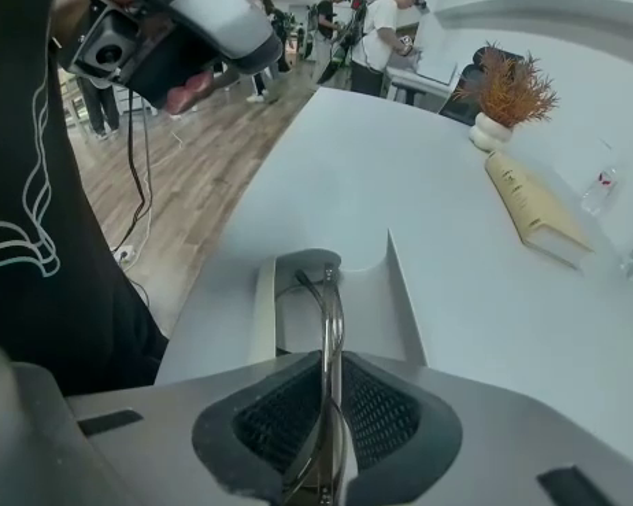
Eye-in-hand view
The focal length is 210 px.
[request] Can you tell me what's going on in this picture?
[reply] A wrist or gripper camera looks over a white table with an open white container, a yellow book, a vase with an orange-brown plant and a clear bottle, while people stand in the background.
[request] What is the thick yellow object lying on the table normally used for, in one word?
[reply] Reading
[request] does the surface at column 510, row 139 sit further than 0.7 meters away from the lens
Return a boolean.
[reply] False
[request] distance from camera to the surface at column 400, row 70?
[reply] The surface at column 400, row 70 sits about 1.311 meters away.
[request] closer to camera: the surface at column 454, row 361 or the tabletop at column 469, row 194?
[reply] The surface at column 454, row 361 sits closer.
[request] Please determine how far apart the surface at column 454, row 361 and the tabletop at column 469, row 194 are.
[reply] Just about 0.252 meters.
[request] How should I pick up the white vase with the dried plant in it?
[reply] Gently, keeping it upright
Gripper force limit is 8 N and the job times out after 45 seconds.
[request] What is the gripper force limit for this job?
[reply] The gripper force limit is 8 N.
